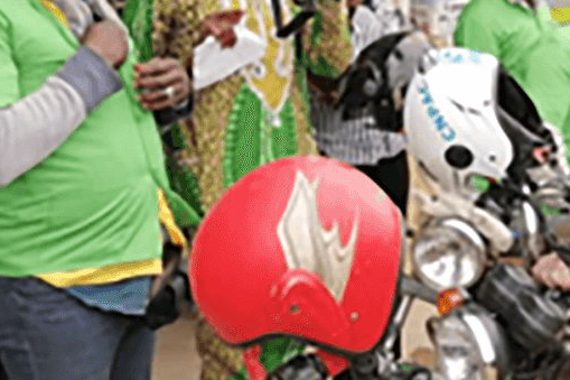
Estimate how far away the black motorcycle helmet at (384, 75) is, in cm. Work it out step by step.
Edges: (414, 31), (381, 129)
Physical span ≈ 24.7 cm
Span in the image = √((414 - 381)² + (129 - 31)²) = 103 px
Focal length ≈ 1080 px
Depth = focal length · physical span / span in the image = 1080 · 24.7 / 103 = 259.0 cm
